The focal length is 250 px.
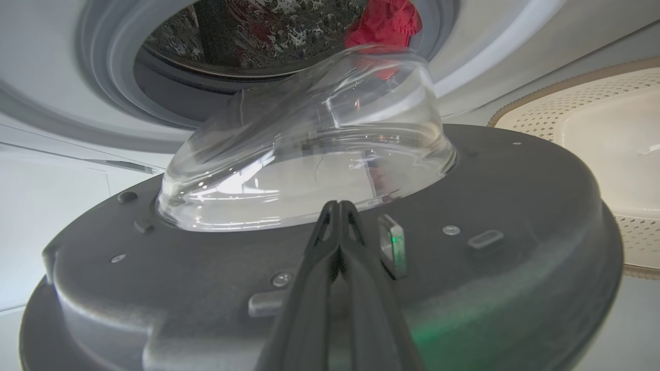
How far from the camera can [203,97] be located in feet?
1.137
